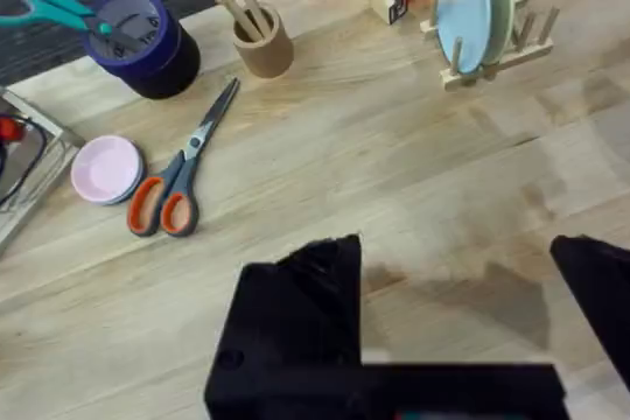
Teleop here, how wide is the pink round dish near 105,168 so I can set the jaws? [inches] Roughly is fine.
3 inches wide.
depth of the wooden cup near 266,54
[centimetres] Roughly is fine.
47 centimetres or so.
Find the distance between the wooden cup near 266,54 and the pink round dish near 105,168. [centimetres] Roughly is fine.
Roughly 23 centimetres in a straight line.
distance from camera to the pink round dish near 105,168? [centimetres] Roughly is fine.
The camera is 49 centimetres from the pink round dish near 105,168.
